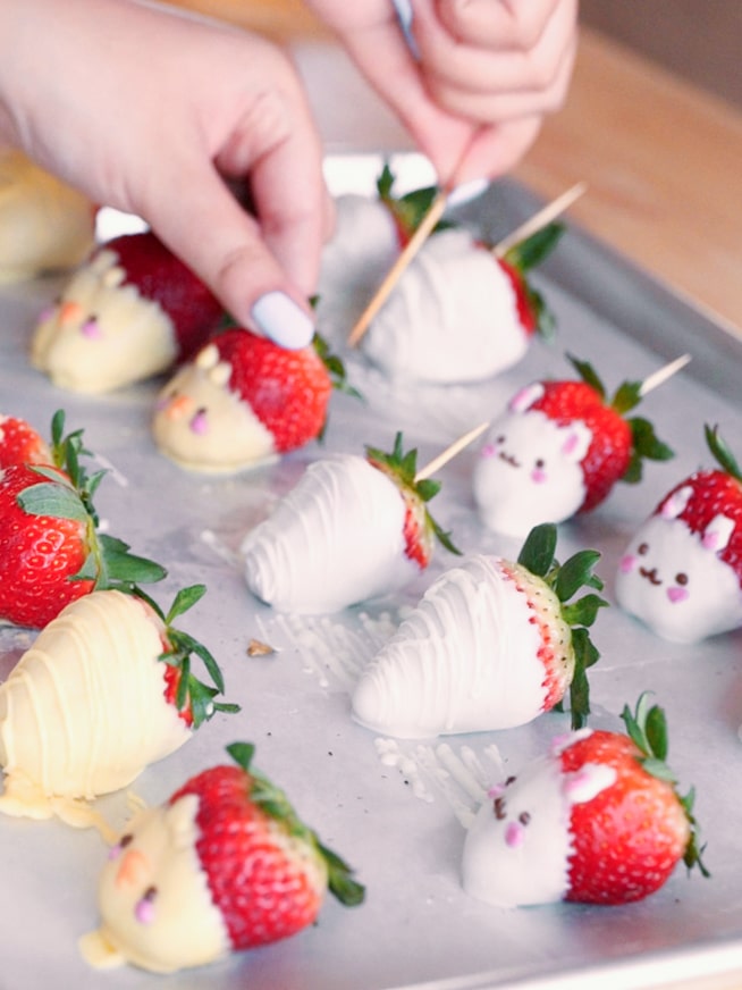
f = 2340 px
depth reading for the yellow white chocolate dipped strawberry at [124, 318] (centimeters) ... 53.9
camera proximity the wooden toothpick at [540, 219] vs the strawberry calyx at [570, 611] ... strawberry calyx
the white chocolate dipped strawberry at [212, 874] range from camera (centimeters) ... 36.5
